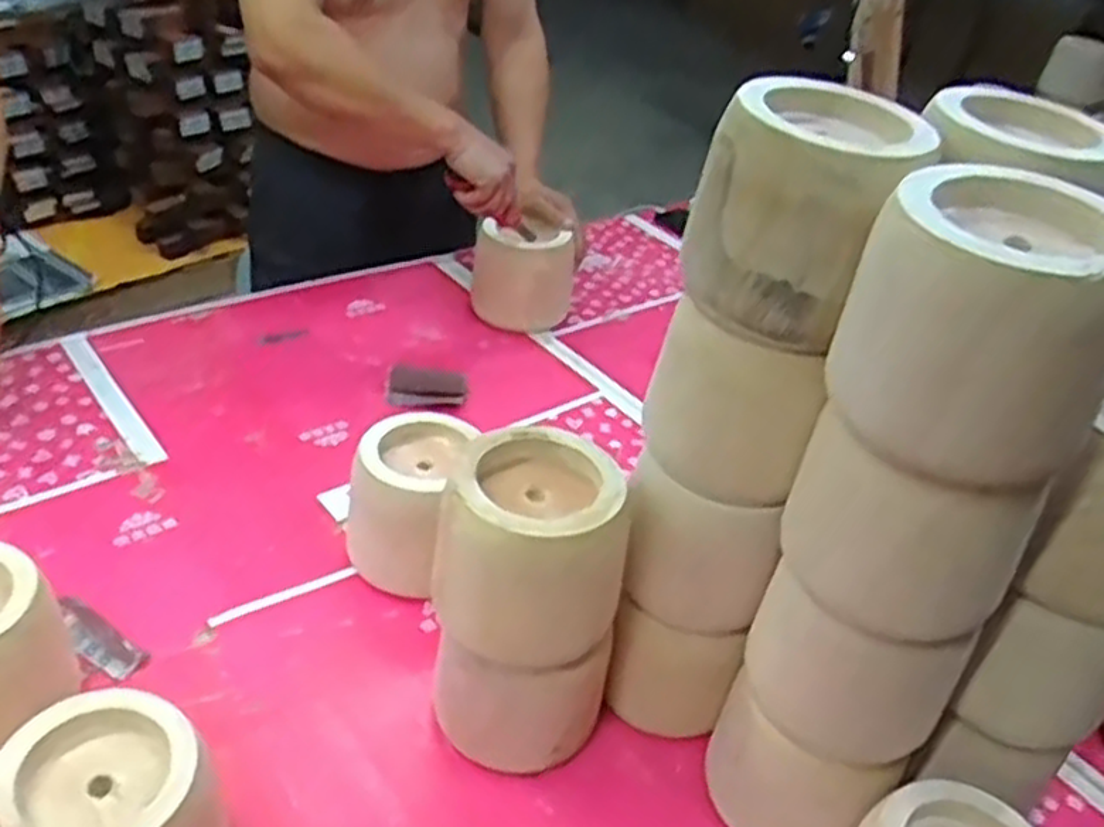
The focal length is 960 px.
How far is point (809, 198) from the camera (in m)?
0.534
